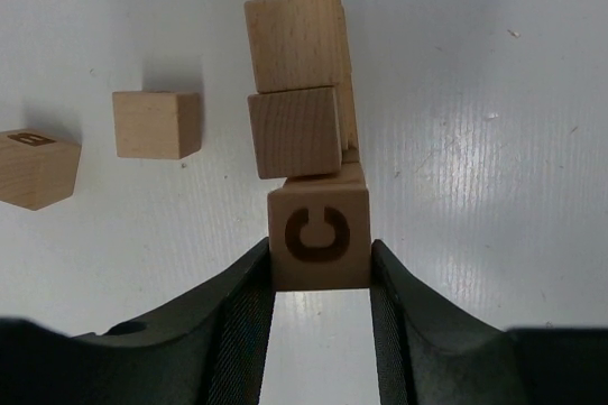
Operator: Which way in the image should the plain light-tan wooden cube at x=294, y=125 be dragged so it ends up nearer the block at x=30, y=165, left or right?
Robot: Left.
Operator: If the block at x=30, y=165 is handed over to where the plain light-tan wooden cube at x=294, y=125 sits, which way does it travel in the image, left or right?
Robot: Right.
